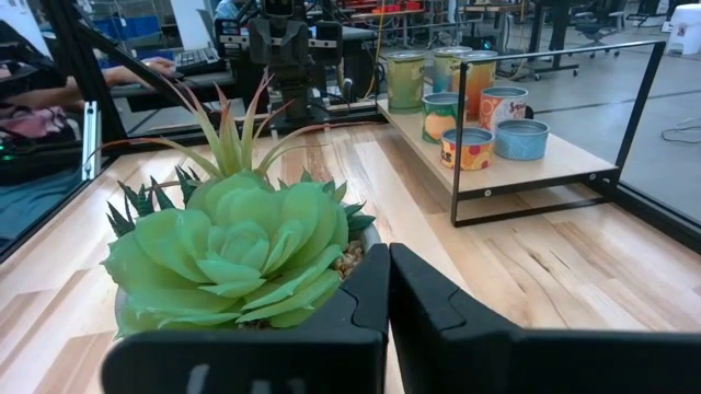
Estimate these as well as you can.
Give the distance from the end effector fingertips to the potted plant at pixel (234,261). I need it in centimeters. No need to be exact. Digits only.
6
